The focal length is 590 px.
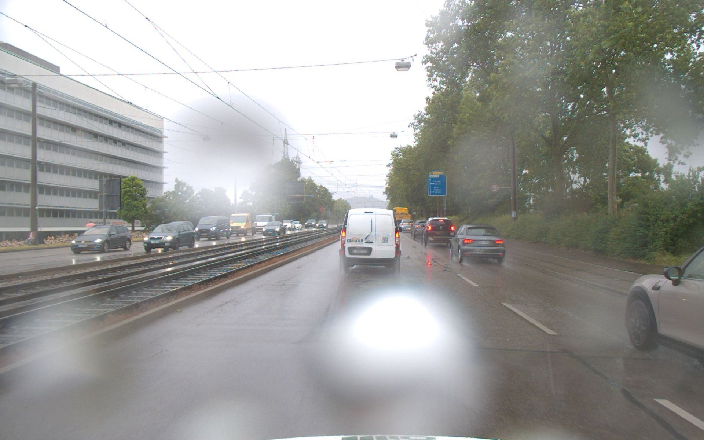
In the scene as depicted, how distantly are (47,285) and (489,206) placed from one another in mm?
46514

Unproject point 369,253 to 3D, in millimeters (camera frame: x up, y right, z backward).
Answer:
(-943, 305, -15952)

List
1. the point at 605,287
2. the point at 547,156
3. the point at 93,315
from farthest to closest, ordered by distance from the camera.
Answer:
1. the point at 547,156
2. the point at 605,287
3. the point at 93,315

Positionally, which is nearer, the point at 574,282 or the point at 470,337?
the point at 470,337

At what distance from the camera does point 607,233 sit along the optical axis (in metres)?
25.2

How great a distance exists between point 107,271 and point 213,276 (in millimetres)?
3825

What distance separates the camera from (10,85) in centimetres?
2570

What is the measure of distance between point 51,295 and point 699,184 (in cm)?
1979

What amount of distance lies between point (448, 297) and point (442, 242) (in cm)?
2238

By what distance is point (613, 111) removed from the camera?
23307 mm

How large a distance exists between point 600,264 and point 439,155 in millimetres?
38468

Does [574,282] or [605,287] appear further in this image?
[574,282]

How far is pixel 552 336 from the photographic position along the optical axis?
8141mm

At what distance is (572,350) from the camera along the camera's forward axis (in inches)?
287

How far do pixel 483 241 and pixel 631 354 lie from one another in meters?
14.0

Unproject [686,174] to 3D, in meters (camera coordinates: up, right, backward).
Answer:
(1.42, 11.59, -20.84)

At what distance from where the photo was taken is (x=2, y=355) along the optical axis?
757cm

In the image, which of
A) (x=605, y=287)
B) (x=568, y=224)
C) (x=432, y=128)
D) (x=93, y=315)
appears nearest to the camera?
(x=93, y=315)

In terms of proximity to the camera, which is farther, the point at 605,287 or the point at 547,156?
the point at 547,156

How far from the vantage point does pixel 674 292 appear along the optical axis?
6758 mm

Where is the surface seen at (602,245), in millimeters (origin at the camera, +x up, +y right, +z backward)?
(-1198, 10434, -25200)

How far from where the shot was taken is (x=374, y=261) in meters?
15.8

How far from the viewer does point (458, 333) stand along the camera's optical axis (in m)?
8.03
